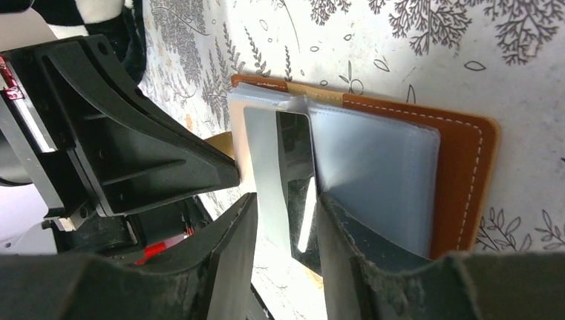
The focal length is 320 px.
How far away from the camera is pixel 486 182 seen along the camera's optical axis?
92 millimetres

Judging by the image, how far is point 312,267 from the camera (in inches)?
6.61

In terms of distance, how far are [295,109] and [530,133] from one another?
85mm

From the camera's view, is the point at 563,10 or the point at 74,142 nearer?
the point at 563,10

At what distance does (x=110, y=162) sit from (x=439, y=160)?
17.6 cm

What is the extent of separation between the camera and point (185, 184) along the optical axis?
203 millimetres

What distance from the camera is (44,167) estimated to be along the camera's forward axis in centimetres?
16.8

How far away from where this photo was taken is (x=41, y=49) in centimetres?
15.3

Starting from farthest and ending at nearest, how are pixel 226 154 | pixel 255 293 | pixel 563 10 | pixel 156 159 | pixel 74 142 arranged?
pixel 255 293, pixel 226 154, pixel 156 159, pixel 74 142, pixel 563 10

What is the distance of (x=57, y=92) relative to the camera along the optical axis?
162 mm

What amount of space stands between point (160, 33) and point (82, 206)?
221 millimetres

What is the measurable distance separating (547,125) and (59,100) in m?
0.199

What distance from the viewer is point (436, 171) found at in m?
0.104

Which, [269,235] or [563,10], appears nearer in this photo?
[563,10]

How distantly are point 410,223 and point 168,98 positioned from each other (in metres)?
0.345

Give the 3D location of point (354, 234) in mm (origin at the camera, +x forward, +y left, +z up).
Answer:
(92, -21, -21)

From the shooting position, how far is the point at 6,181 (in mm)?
190

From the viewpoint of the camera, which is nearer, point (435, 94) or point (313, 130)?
point (435, 94)

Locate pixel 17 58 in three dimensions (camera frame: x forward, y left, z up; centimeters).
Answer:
(14.8, 12.1, 4.7)

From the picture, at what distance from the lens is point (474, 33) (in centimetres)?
8.5

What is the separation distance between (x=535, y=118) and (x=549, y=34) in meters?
0.020

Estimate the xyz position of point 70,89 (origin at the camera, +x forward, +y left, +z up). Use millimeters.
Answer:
(168, 111, 37)

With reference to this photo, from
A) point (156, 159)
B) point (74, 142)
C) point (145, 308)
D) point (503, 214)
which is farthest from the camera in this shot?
point (156, 159)
